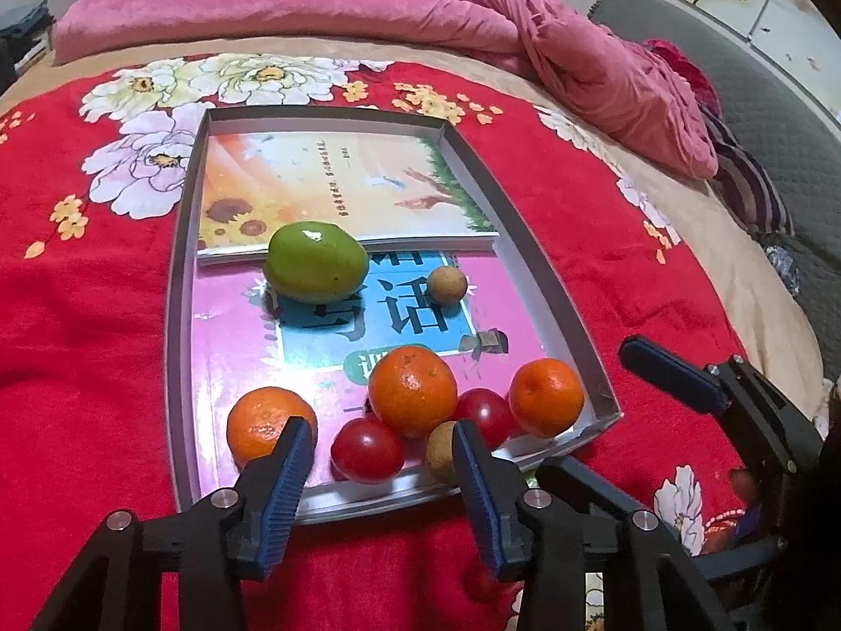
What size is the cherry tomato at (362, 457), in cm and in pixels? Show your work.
True size: about 2.7 cm
Opposite edges: (347, 477), (388, 427)
Apparent size = sqrt((388 - 347)^2 + (477 - 427)^2) = 65 px
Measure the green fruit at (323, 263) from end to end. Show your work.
True size: about 5.1 cm
Opposite edges: (268, 253), (366, 272)
Apparent size = sqrt((366 - 268)^2 + (272 - 253)^2) = 100 px
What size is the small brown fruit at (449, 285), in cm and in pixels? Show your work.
True size: about 2.4 cm
Opposite edges: (427, 285), (467, 285)
Apparent size = 467 - 427 = 40 px
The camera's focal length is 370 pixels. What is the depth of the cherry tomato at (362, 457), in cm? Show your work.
Depth = focal length * true size / apparent size = 370 * 2.7 / 65 = 15.4 cm
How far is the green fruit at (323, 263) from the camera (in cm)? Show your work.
Depth = focal length * true size / apparent size = 370 * 5.1 / 100 = 18.9 cm
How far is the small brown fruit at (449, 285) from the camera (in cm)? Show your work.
Depth = focal length * true size / apparent size = 370 * 2.4 / 40 = 22.2 cm
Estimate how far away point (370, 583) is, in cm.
13.9
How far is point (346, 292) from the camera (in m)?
0.189
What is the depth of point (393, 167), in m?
0.280
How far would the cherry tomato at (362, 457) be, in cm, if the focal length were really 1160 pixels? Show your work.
Depth = focal length * true size / apparent size = 1160 * 2.7 / 65 = 48.2 cm
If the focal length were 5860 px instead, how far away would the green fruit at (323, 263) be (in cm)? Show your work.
Depth = focal length * true size / apparent size = 5860 * 5.1 / 100 = 298.9 cm
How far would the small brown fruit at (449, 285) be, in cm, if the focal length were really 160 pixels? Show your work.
Depth = focal length * true size / apparent size = 160 * 2.4 / 40 = 9.6 cm
